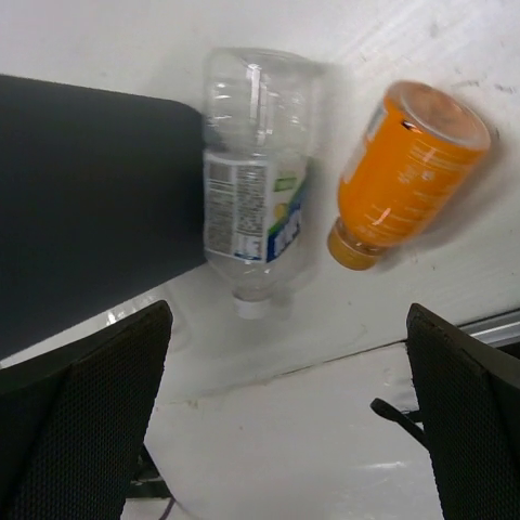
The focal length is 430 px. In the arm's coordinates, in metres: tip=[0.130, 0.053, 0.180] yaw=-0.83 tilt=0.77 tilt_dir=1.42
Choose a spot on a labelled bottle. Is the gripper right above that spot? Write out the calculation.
Labelled bottle: at (421, 143)
Going straight down, the gripper lands at: (407, 238)
Error right in the picture ≈ 0.013 m
Error up in the picture ≈ 0.056 m
Picture right, in the arm's axes = (cos(yaw), sin(yaw)) = (cos(-0.83), sin(-0.83)) = (0.675, -0.738)
Picture up, in the arm's axes = (-sin(yaw), cos(yaw)) = (0.738, 0.675)
Move = error right · picture right + error up · picture up = 0.013 · (0.675, -0.738) + 0.056 · (0.738, 0.675) = (0.050, 0.028) m
New position = tip + move = (0.130, 0.053) + (0.050, 0.028) = (0.180, 0.081) m
Distance to move = √(0.050² + 0.028²) = 0.057 m
Lined up (within 0.02 m)? 0.057 ≥ 0.02, so no
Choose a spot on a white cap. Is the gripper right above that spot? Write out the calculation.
White cap: at (246, 309)
Going straight down, the gripper lands at: (407, 238)
Error right in the picture ≈ -0.126 m
Error up in the picture ≈ -0.076 m
Picture right, in the arm's axes = (cos(yaw), sin(yaw)) = (cos(-0.83), sin(-0.83)) = (0.675, -0.738)
Picture up, in the arm's axes = (-sin(yaw), cos(yaw)) = (0.738, 0.675)
Move = error right · picture right + error up · picture up = -0.126 · (0.675, -0.738) + (-0.076) · (0.738, 0.675) = (-0.141, 0.042) m
New position = tip + move = (0.130, 0.053) + (-0.141, 0.042) = (-0.011, 0.095) m
Distance to move = √((-0.141)² + 0.042²) = 0.147 m
Lined up (within 0.02 m)? 0.147 ≥ 0.02, so no
